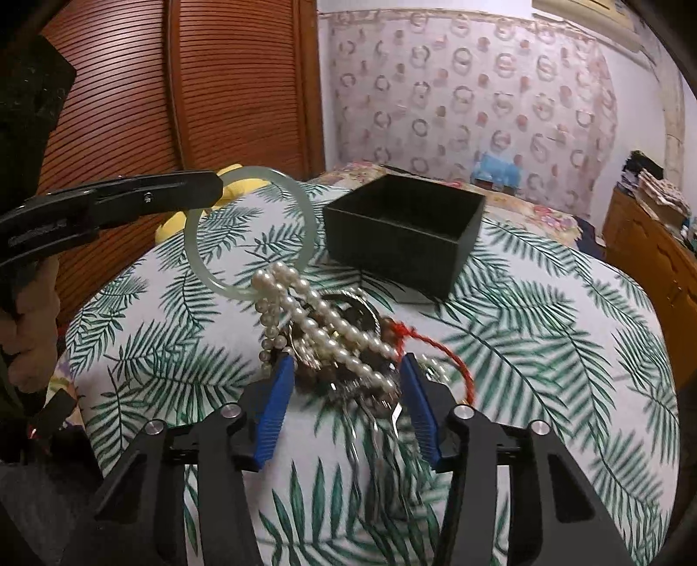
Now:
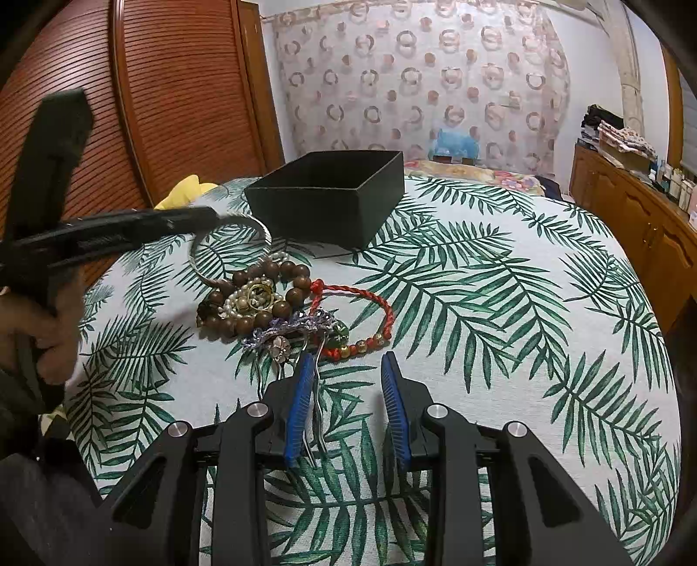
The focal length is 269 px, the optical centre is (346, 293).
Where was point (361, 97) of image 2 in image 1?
[410, 108]
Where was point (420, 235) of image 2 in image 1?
[498, 293]
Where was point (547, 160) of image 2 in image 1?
[585, 200]
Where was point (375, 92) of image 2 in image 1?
[425, 105]
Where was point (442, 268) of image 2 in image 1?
[519, 335]
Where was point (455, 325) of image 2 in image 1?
[529, 398]
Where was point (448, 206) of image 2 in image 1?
[519, 261]
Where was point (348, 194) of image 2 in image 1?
[447, 245]
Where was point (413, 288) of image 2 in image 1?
[495, 355]
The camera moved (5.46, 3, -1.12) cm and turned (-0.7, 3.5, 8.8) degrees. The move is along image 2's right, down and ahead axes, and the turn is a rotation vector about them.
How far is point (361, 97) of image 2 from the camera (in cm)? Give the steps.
Same point in image 1: (410, 108)
Lens distortion: too large to triangulate
Estimated depth ≈ 168.0 cm
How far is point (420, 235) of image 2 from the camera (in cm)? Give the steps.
Same point in image 1: (498, 293)
Lens distortion: too large to triangulate
Estimated depth ≈ 23.7 cm
